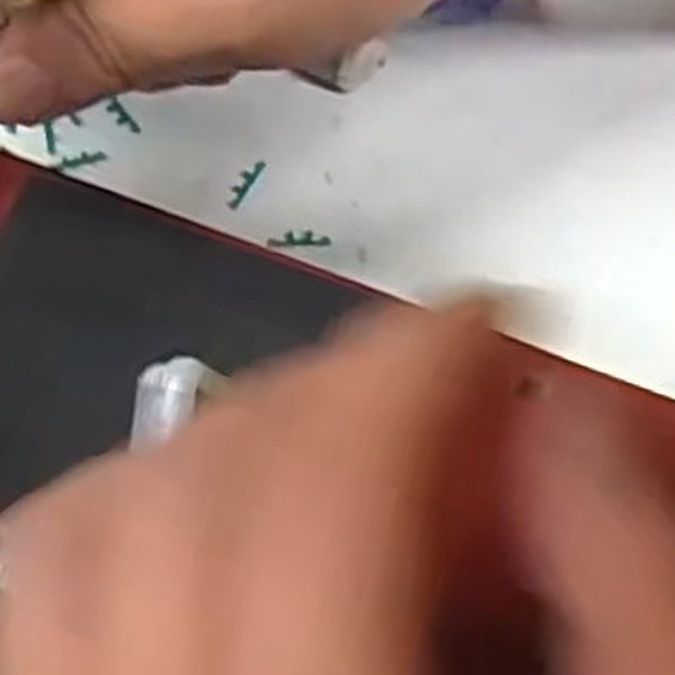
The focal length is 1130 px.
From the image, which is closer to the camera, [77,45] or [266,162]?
[77,45]

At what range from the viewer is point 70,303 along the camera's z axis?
0.25 m

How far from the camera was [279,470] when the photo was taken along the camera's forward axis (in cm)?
12.9

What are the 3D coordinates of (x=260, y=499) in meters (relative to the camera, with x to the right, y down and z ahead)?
(-0.009, 0.019, 0.128)

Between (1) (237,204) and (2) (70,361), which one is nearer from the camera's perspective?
(2) (70,361)

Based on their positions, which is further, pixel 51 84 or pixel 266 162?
pixel 266 162

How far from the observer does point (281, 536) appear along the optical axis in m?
0.12

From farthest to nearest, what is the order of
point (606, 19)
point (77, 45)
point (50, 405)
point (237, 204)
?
1. point (606, 19)
2. point (237, 204)
3. point (50, 405)
4. point (77, 45)

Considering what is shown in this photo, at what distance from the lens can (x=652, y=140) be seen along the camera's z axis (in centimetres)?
30.7

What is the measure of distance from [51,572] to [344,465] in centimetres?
4.7

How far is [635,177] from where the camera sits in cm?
30.4

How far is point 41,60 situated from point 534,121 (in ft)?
0.46

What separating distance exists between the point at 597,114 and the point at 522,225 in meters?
0.04

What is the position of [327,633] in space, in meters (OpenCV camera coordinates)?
(-0.001, 0.031, 0.117)

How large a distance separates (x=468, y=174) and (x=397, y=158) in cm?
1.9

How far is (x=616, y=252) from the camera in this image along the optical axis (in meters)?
0.30

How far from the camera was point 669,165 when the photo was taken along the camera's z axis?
1.003 ft

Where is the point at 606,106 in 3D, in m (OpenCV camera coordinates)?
(0.070, -0.060, 0.310)

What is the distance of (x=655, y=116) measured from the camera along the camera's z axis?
0.31 meters

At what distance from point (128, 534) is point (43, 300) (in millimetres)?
120

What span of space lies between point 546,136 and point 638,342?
5.9 cm

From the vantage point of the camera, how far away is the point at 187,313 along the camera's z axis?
9.71 inches

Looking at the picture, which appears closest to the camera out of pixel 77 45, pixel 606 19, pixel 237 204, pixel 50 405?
pixel 77 45
